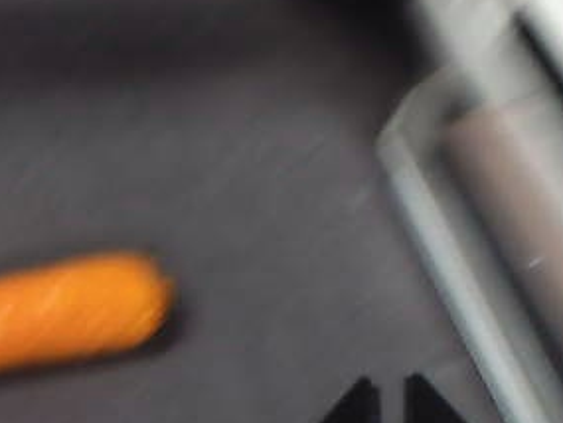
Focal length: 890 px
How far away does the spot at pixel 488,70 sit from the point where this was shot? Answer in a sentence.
In this image, the depth of the spot at pixel 488,70 is roughly 44.7 centimeters.

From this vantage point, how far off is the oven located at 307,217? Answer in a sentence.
I can't spot any oven.

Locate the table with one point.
95,115

